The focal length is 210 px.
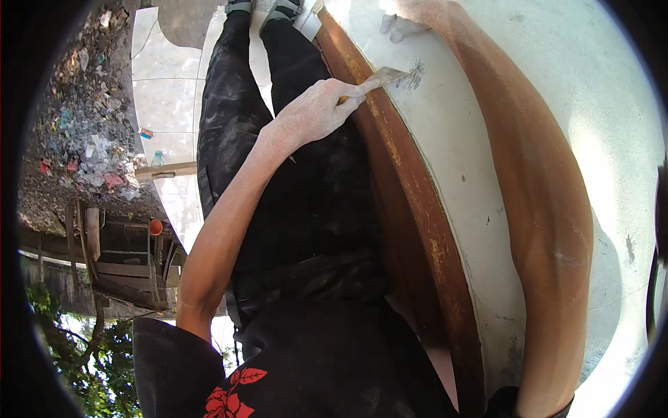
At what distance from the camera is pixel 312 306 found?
0.869 ft

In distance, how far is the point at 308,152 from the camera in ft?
1.117

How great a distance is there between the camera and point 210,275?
0.203 m

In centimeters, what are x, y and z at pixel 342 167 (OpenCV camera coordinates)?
(-0.5, -8.1, 36.6)

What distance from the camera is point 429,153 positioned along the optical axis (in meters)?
0.251

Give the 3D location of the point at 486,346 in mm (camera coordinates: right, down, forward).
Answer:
(165, 156, 174)

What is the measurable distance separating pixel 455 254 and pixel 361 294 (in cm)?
15.4

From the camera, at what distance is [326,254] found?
317 millimetres

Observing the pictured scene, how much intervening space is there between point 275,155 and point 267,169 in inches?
0.67

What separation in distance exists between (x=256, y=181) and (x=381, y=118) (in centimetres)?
21.7

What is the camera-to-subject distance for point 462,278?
21.4 cm

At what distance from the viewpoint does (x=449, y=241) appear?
23.2cm

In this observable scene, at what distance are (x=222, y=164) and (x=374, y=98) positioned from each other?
0.902 ft

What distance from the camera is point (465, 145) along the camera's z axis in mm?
207

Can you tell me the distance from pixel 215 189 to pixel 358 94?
25.2cm

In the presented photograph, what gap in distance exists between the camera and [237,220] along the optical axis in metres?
0.218

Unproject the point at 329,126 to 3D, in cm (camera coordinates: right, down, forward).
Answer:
(-2.0, -10.4, 24.2)
